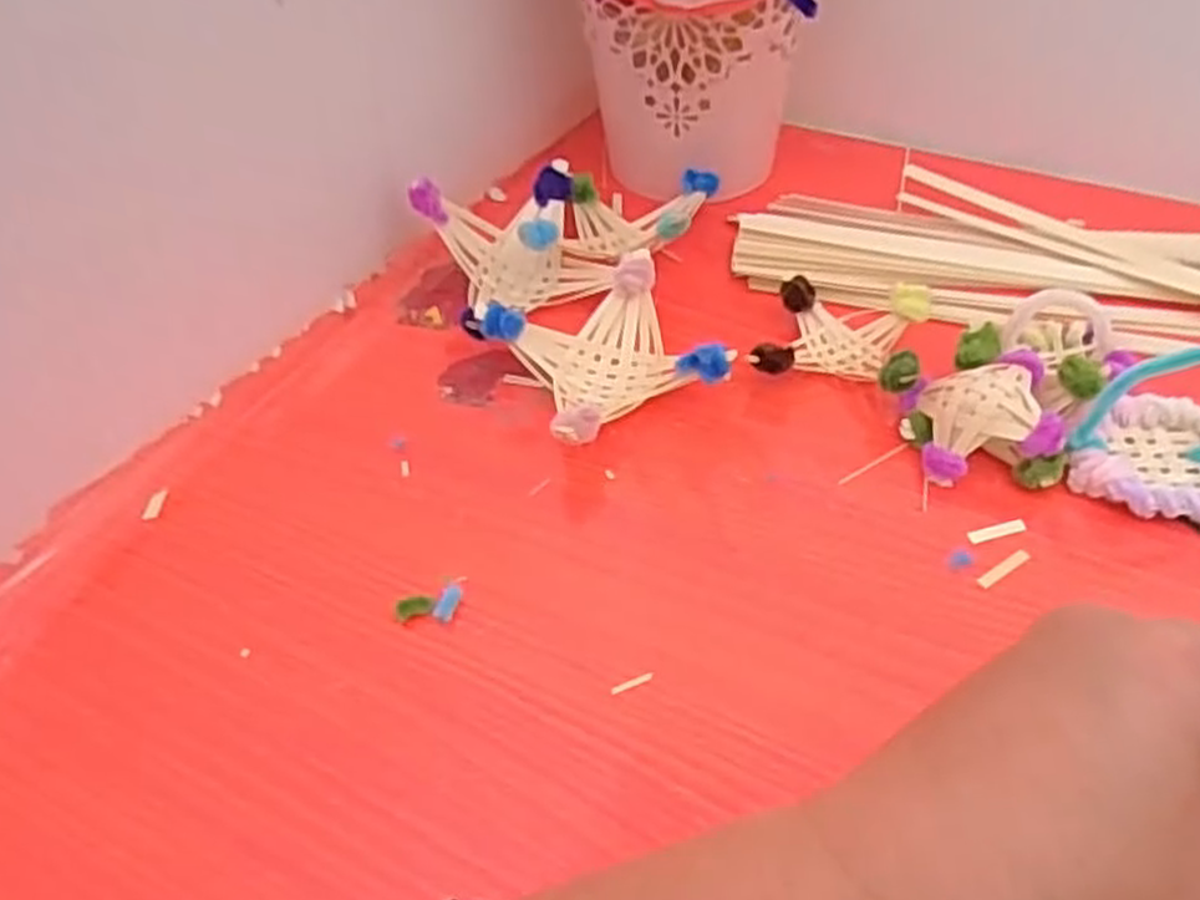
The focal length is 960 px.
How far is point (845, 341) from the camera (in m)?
0.413
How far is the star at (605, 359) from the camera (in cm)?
41.6
